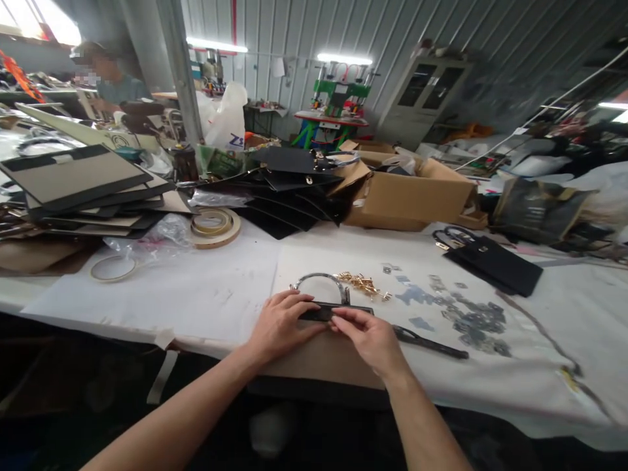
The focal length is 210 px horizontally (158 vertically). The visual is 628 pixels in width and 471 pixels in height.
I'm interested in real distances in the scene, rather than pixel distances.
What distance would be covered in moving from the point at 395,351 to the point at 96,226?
675 millimetres

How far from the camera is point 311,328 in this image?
377 millimetres

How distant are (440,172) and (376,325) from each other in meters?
0.788

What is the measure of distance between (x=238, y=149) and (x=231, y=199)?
369 millimetres

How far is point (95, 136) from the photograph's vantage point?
752mm

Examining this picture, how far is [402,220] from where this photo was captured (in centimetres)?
75.4

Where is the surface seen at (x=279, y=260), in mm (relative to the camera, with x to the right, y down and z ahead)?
(-97, 91, 549)

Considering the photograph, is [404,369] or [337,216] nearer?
[404,369]

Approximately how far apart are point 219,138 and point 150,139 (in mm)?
322

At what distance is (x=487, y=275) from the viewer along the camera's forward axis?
2.377 feet

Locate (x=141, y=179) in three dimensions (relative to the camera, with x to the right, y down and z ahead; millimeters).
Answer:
(-438, -191, 455)

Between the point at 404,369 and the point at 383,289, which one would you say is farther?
the point at 383,289

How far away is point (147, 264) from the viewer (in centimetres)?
41.5

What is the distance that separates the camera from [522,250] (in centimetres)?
93.5

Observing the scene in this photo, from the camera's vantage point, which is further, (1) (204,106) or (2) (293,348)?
(1) (204,106)

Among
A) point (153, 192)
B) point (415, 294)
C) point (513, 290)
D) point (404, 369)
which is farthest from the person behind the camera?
point (513, 290)

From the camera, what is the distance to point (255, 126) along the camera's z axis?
4.195 metres

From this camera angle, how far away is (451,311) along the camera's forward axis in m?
0.564

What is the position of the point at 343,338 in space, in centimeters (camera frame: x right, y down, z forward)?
(5.3, 25.7, 40.1)

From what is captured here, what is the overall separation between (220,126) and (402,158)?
73.3 centimetres

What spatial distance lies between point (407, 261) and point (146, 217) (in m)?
0.754

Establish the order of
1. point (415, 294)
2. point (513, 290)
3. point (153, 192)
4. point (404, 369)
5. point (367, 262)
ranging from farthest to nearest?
point (513, 290)
point (367, 262)
point (415, 294)
point (153, 192)
point (404, 369)

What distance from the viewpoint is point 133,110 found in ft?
2.385
